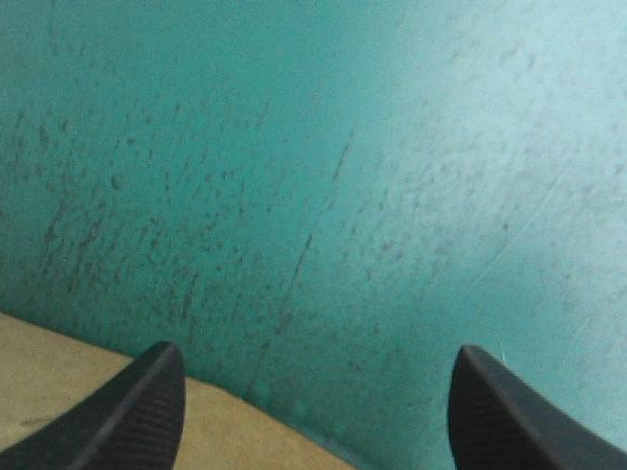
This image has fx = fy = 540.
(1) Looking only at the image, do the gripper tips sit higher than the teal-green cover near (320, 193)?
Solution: No
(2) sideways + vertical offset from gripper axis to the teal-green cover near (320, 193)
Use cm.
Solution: 0.3 centimeters to the right; 0.2 centimeters up
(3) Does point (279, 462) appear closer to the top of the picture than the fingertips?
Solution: No
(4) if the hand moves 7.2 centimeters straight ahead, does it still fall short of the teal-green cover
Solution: Yes
